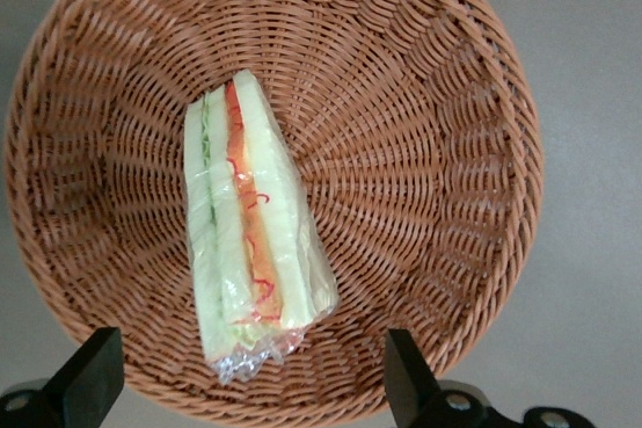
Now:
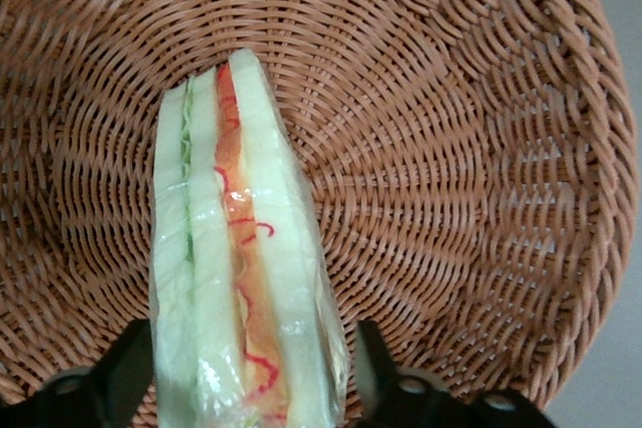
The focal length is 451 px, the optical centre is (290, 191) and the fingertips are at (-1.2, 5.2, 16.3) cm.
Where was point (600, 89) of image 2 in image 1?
[506, 84]
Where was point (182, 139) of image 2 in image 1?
[203, 140]
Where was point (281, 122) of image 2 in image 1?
[274, 123]
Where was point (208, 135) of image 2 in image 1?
[221, 135]
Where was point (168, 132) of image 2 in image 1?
[192, 136]
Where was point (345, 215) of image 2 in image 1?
[330, 190]
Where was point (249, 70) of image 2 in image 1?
[248, 86]
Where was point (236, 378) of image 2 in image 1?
[246, 289]
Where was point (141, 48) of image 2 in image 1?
[168, 73]
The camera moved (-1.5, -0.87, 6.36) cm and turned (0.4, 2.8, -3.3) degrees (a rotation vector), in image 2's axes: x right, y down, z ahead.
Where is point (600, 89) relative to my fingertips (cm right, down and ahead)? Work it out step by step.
Same point in image 1: (506, 84)
Lens distortion: small
Corrected for the turn = (506, 84) rotated by (-0.4, -2.8, 3.3) degrees = (485, 101)
Parallax in x = 485 - 600 = -115 px
Pixels from centre = 485 - 290 = 195 px
Depth = (focal length * move right - pixels from centre * move ahead) / parallax = (451 * (-1.5) - 195 * 6.36) / (-115) = (-676.5 - 1240.2) / (-115) = -1916.7 / (-115) = 16.7 cm
Right of the camera = (x - centre x) * depth / focal length = (600 - 290) * 16.7 / 451 = 11.5 cm
Down from the camera = (y - centre y) * depth / focal length = (89 - 191) * 16.7 / 451 = -3.8 cm
From the fingertips = (right, down, depth) - fingertips = (11.5, -3.8, 16.7) - (-1.2, 5.2, 16.3) = (12.7, -9.0, 0.4) cm
Between the fingers? no
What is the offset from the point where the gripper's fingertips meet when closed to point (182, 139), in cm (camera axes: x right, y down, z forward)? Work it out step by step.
Same point in image 1: (203, 140)
Lens distortion: small
Corrected for the turn = (203, 140) rotated by (-0.4, -2.8, 3.3) degrees = (183, 137)
Parallax in y = 137 - 139 = -2 px, too small to triangulate
Depth ~ 17.5 cm
Right of the camera = (x - centre x) * depth / focal length = (182 - 290) * 17.5 / 451 = -4.2 cm
Down from the camera = (y - centre y) * depth / focal length = (139 - 191) * 17.5 / 451 = -2.0 cm
From the fingertips = (right, down, depth) - fingertips = (-4.2, -2.0, 17.5) - (-1.2, 5.2, 16.3) = (-3.0, -7.2, 1.2) cm
Between the fingers? no
